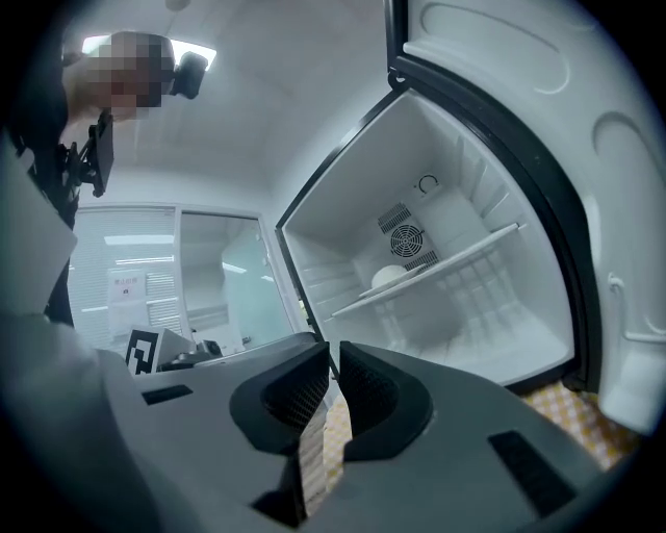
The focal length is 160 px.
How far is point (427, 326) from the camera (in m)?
0.35
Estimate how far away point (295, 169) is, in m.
1.64
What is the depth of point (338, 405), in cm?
31.7
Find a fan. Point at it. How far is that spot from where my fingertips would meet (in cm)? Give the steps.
Where the fingertips would meet: at (322, 341), depth ~ 10.7 cm
Fan: at (408, 237), depth ~ 36.2 cm
Forward = object depth - fingertip depth = 36.2 - 10.7 = 25.5 cm
Right of the fingertips ~ 19.4 cm
Down from the fingertips ~ -12.6 cm
Straight-line distance = sqrt(forward**2 + right**2 + down**2) = sqrt(25.5**2 + 19.4**2 + (-12.6)**2) = 34.4 cm
